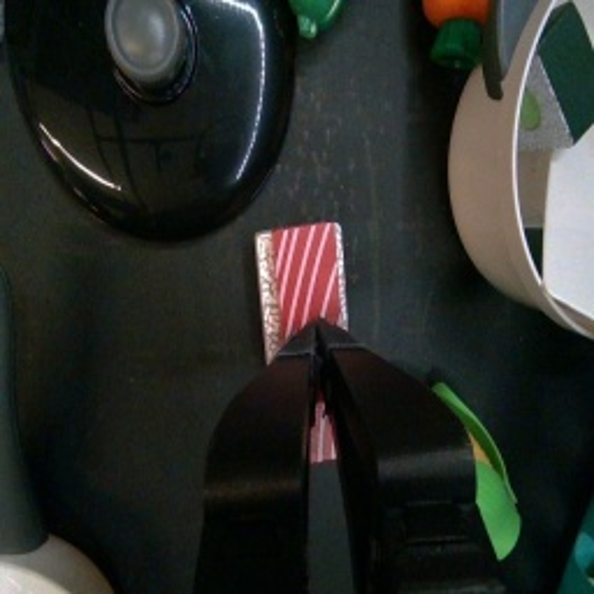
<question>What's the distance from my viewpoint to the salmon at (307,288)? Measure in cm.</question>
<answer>Looks like 14.8 cm.</answer>
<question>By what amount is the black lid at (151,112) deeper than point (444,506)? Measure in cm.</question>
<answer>About 6.6 cm further away.</answer>
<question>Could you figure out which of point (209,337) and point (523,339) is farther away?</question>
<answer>Point (523,339) sits farther back.</answer>
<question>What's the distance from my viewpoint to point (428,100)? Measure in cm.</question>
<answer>The camera is 16.5 cm from point (428,100).</answer>
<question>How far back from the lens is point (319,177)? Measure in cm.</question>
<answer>I'd estimate 16.1 cm.</answer>
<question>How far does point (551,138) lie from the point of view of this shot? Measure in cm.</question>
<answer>About 14.5 cm.</answer>
